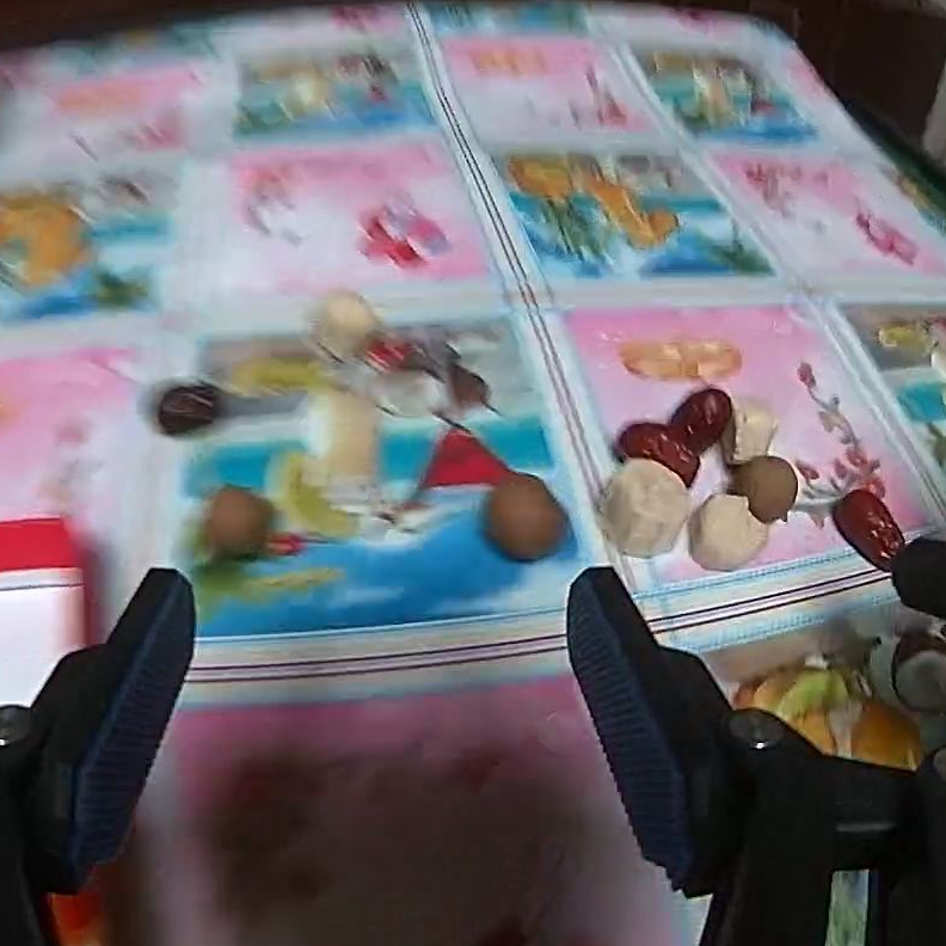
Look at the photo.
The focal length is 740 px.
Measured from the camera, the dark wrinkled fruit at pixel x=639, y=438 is 22.8 centimetres away.
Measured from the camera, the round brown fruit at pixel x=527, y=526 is 20.4 centimetres away.
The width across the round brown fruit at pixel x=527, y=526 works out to 2.3 centimetres.
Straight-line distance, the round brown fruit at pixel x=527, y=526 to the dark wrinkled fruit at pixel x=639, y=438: 5.5 centimetres.
